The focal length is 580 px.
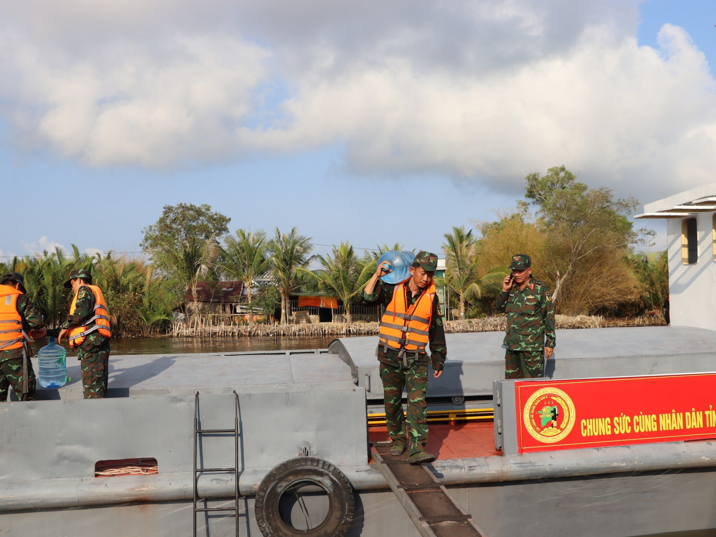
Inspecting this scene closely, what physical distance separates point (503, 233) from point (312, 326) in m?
11.2

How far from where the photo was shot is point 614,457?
4.73 meters

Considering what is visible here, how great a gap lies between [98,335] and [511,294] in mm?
3756

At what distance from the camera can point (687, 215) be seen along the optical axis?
8.22m

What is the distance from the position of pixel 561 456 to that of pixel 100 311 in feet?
13.2

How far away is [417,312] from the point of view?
4458 mm

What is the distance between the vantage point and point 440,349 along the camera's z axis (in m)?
4.59

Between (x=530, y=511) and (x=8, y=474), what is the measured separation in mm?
4033

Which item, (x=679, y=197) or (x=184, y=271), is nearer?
(x=679, y=197)

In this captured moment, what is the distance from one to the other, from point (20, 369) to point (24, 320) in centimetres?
43

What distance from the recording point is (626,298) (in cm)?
2683

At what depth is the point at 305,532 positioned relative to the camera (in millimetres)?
4253

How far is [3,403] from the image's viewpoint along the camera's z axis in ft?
14.3

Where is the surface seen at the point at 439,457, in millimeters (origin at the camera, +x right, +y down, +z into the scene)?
(666, 1536, 4716)

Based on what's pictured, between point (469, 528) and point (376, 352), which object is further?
point (376, 352)

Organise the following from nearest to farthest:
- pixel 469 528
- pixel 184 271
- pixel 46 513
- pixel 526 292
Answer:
1. pixel 469 528
2. pixel 46 513
3. pixel 526 292
4. pixel 184 271

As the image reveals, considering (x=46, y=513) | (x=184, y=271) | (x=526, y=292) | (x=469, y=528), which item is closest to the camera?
(x=469, y=528)

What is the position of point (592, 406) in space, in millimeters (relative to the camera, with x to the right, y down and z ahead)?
(1962, 1153, 4818)

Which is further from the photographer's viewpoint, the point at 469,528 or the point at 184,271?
the point at 184,271

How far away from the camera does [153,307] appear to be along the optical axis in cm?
2627

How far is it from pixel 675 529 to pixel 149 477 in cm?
439

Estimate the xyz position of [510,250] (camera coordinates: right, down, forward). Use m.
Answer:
(7.83, -0.91, 29.56)

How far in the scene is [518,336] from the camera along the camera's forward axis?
210 inches
